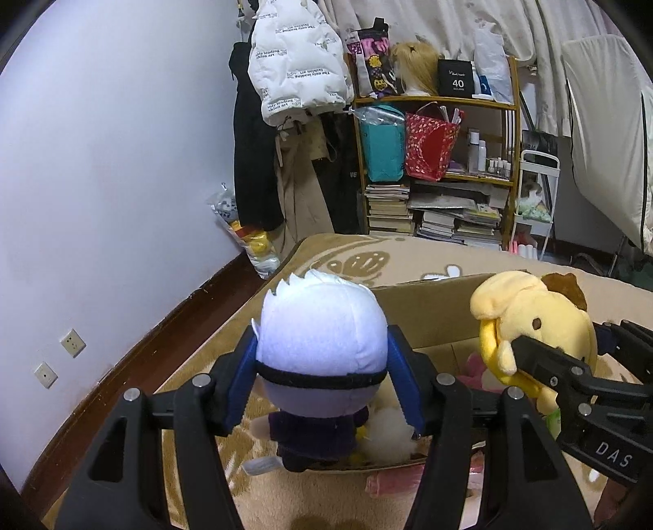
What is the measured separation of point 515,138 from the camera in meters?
0.667

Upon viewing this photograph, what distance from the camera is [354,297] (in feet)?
0.353

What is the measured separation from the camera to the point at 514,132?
0.658 meters

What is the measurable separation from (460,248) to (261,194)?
0.784m

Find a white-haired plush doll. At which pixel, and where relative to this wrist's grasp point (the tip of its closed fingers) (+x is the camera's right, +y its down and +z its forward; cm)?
[323,338], offset (0.0, -0.6, -3.4)

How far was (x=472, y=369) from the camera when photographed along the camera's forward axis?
0.215 meters

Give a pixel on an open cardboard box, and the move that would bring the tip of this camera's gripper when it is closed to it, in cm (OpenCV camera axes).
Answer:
(433,314), offset (11.4, 1.5, 10.8)

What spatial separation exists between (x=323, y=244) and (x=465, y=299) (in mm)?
391

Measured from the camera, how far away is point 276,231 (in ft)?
3.633

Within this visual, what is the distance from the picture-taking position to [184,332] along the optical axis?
3.353 feet

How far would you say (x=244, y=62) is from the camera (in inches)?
26.48

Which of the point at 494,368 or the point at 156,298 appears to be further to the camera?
the point at 156,298

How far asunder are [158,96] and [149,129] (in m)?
0.151

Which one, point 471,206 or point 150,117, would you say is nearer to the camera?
point 150,117

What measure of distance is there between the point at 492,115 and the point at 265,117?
1.017m

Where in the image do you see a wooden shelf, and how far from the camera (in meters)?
[484,179], 0.832 meters

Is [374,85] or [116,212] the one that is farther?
[374,85]

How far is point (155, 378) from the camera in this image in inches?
31.93

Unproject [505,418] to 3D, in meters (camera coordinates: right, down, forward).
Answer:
(0.055, 0.046, 0.050)

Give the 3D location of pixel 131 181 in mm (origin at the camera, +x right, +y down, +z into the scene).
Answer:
(-725, -322, 708)
